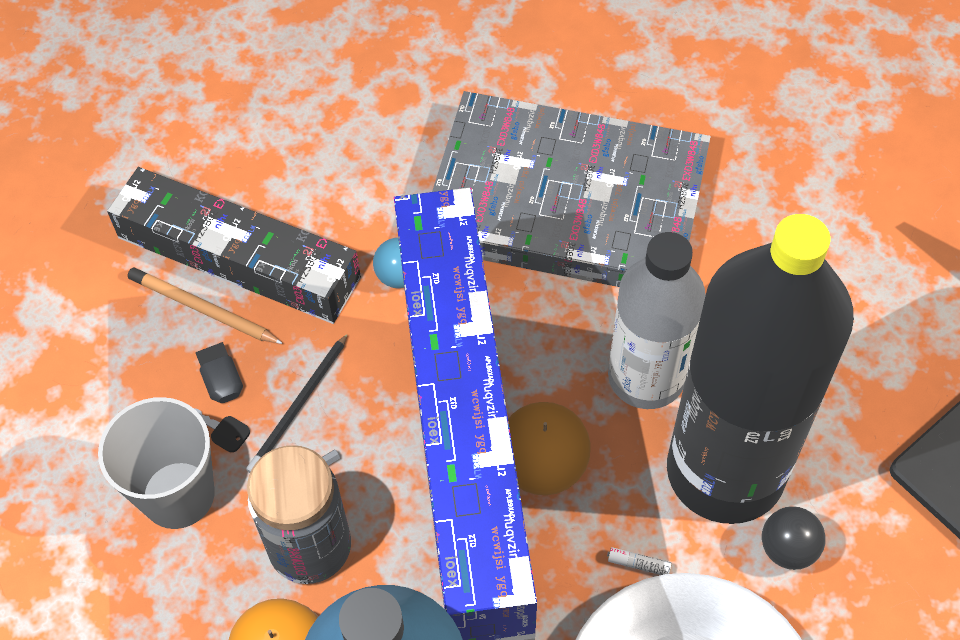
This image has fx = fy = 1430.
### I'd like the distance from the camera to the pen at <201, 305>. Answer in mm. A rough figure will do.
1117

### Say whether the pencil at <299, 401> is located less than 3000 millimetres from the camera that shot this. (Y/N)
Y

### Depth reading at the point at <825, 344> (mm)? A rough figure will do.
825

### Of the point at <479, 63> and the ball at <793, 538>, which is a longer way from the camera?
point at <479, 63>

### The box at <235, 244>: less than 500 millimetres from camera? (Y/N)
N

